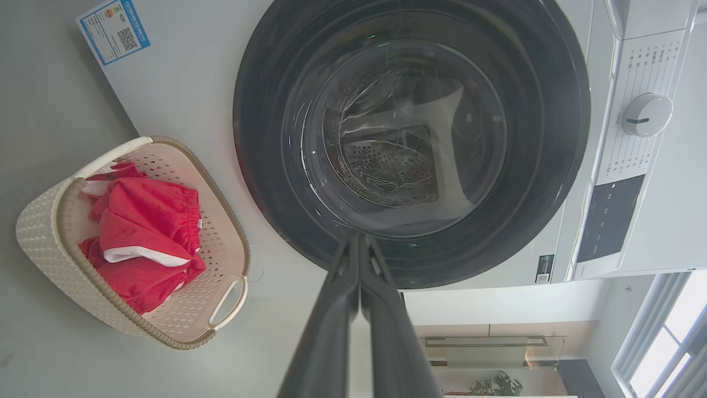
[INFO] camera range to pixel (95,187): 30.0 cm
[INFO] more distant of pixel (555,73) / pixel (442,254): pixel (442,254)
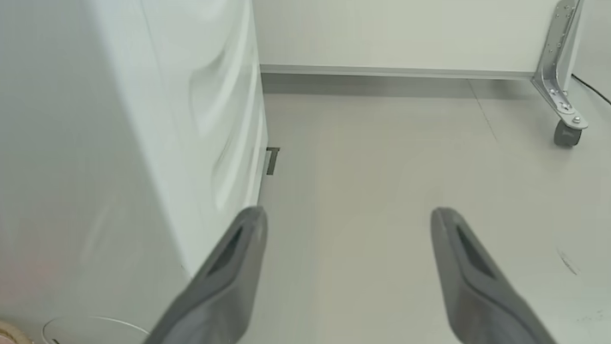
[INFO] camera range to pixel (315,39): 76.1 cm
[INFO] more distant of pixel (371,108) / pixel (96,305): pixel (371,108)
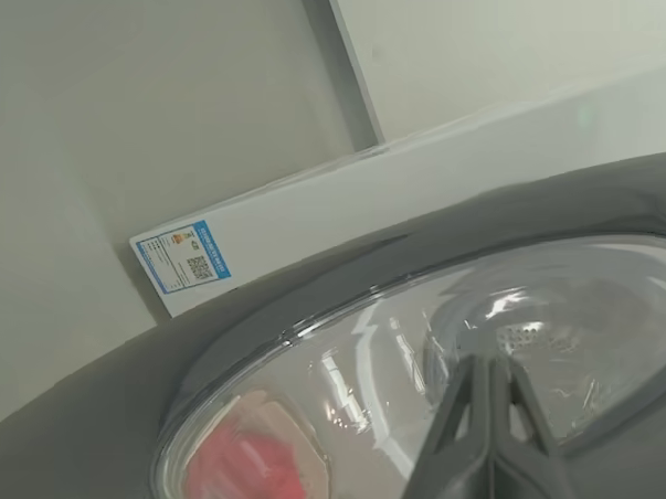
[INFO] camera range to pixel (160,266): 55.9 cm
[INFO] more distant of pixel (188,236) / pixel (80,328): pixel (80,328)
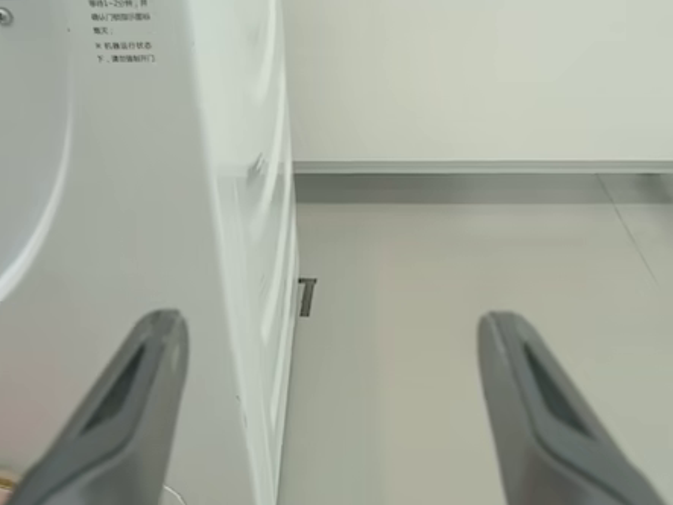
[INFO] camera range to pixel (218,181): 35.9 cm
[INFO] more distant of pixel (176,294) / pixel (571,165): pixel (571,165)
